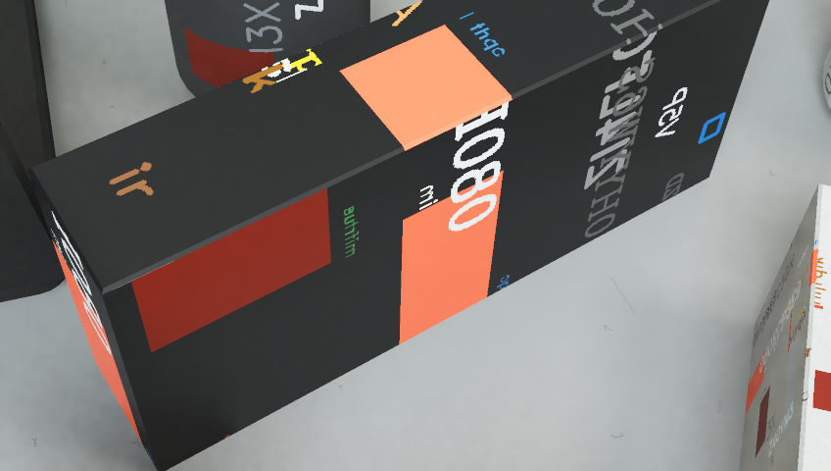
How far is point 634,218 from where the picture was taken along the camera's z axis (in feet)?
1.19

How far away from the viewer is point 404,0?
0.41 meters

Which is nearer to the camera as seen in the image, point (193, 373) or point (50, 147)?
point (193, 373)

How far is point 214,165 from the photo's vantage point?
26.3cm

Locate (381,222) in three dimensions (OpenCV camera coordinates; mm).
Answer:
(-8, -3, 283)

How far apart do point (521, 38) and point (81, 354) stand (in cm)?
14.5

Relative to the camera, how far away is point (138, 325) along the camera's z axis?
0.26 m

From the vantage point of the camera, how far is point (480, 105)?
0.28 meters

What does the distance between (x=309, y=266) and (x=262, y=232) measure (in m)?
0.02

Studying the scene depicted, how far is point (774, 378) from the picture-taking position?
0.955ft

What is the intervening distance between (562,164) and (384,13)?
0.406 ft

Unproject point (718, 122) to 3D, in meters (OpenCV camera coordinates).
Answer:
(0.086, -0.032, 0.347)

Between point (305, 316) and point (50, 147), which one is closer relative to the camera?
point (305, 316)

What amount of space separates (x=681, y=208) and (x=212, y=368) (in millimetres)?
154

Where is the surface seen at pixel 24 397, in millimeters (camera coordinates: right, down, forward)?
(-103, 43, 320)

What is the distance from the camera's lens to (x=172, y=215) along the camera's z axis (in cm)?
25.5

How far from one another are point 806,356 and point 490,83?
9.2cm

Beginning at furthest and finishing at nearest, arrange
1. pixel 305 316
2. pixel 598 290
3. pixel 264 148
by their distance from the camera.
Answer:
pixel 598 290
pixel 305 316
pixel 264 148

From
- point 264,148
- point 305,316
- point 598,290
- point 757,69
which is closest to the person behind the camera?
point 264,148

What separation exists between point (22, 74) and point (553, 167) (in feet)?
0.56

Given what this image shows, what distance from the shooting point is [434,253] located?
0.31m

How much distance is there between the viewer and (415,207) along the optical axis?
0.942ft

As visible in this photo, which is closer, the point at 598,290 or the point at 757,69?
the point at 598,290
